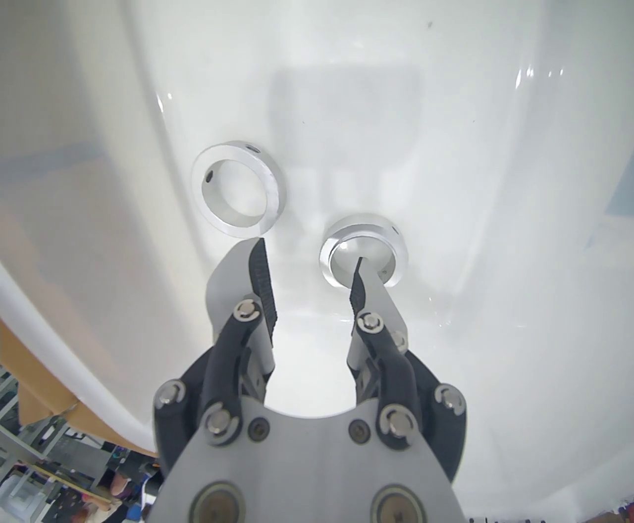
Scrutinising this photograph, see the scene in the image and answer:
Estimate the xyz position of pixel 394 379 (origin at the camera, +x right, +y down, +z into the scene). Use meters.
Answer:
(0.025, 0.034, 0.069)

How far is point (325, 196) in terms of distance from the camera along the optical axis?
5.14 inches

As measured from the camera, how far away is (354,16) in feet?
0.290

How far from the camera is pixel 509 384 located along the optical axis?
0.599 feet

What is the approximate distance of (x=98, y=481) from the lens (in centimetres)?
251.7

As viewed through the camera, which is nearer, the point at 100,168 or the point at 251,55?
the point at 251,55

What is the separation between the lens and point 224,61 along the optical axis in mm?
104

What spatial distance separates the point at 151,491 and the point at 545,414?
3.939 metres

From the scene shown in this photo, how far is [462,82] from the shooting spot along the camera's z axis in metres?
0.094

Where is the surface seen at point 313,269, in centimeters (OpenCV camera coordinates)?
(0.3, 0.3, 15.8)

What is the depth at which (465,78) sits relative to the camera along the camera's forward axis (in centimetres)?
9.3

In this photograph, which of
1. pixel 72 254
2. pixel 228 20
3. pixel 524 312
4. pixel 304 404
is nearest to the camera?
pixel 228 20

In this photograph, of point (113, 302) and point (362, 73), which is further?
point (113, 302)

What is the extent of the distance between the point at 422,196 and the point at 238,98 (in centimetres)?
10.4

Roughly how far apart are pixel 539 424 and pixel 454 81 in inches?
12.11

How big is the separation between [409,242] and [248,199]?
9.6cm

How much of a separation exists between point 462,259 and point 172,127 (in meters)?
0.178

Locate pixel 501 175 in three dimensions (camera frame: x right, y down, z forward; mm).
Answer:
(92, -43, 108)

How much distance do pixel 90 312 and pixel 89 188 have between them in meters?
0.073

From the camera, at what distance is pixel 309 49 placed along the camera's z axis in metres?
0.097

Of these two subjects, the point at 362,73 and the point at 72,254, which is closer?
the point at 362,73

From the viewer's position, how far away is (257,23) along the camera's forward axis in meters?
0.095

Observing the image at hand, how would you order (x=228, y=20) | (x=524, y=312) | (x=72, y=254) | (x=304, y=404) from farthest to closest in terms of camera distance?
1. (x=304, y=404)
2. (x=524, y=312)
3. (x=72, y=254)
4. (x=228, y=20)
